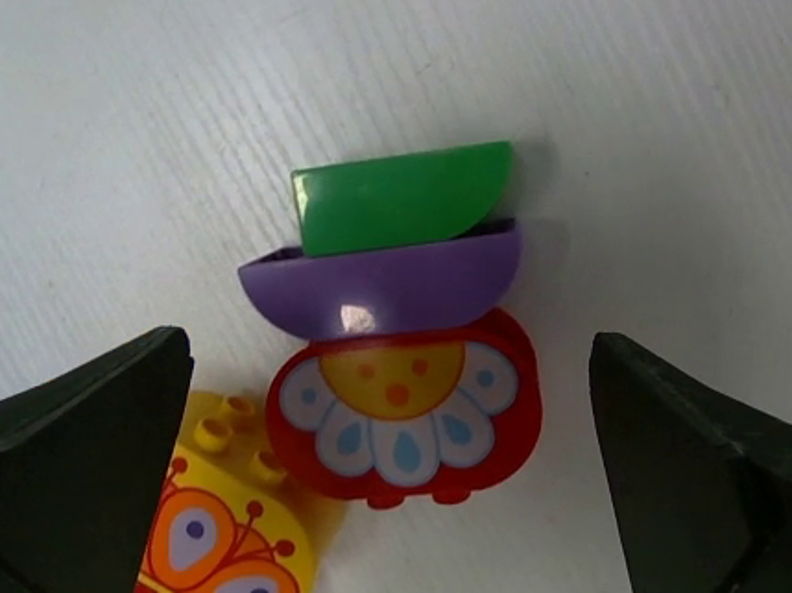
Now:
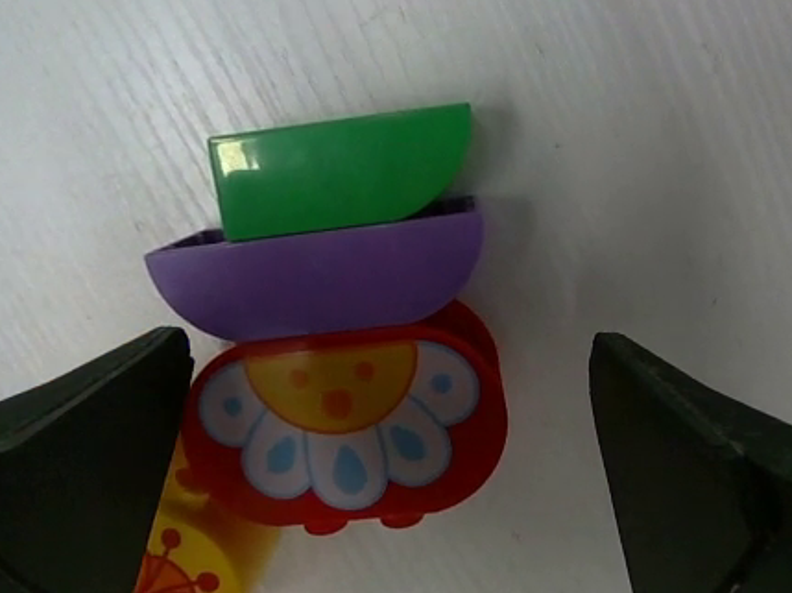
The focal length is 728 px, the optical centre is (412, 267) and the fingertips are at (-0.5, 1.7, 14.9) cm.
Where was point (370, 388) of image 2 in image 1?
[424, 381]
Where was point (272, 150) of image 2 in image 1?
[342, 182]
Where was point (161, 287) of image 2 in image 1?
[251, 295]
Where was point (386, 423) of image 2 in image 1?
[438, 412]
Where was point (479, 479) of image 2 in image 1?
[518, 461]
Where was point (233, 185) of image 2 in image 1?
[310, 211]
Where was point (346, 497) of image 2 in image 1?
[403, 476]
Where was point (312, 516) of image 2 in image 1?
[374, 492]
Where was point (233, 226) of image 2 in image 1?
[310, 244]
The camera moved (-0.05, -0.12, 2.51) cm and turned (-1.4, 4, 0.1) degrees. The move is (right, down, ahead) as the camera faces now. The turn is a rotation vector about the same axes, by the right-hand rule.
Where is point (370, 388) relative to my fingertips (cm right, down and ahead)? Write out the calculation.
Match in image 1: (424, 381)
Lens distortion: small
Corrected for the turn = (424, 381) rotated by (1.4, -4, -0.1) degrees = (373, 363)
Parallax in y = 363 - 388 = -25 px
Pixels from centre = 363 - 267 = 96 px
Depth = (focal length * move down - pixels from centre * move ahead) / parallax = (728 * (-0.12) - 96 * 2.51) / (-25) = (-87.36 - 240.96) / (-25) = -328.32 / (-25) = 13.1 cm
Right of the camera = (x - centre x) * depth / focal length = (370 - 412) * 13.1 / 728 = -0.8 cm
Down from the camera = (y - centre y) * depth / focal length = (388 - 267) * 13.1 / 728 = 2.2 cm
From the fingertips = (right, down, depth) - fingertips = (-0.8, 2.2, 13.1) - (-0.5, 1.7, 14.9) = (-0.3, 0.5, -1.8) cm
Between the fingers? maybe
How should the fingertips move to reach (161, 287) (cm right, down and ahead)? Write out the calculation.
Match in image 1: (251, 295)
Lens distortion: small
Corrected for the turn = (251, 295) rotated by (1.4, -4, -0.1) degrees = (197, 278)
Parallax in x = 197 - 161 = 36 px
Pixels from centre = 197 - 412 = -215 px
Depth = (focal length * move right - pixels from centre * move ahead) / parallax = (728 * (-0.05) - (-215) * 2.51) / 36 = (-36.4 - (-539.65)) / 36 = 503.25 / 36 = 14.0 cm
Right of the camera = (x - centre x) * depth / focal length = (161 - 412) * 14.0 / 728 = -4.8 cm
Down from the camera = (y - centre y) * depth / focal length = (287 - 267) * 14.0 / 728 = 0.4 cm
From the fingertips = (right, down, depth) - fingertips = (-4.8, 0.4, 14.0) - (-0.5, 1.7, 14.9) = (-4.3, -1.3, -0.9) cm
Between the fingers? maybe
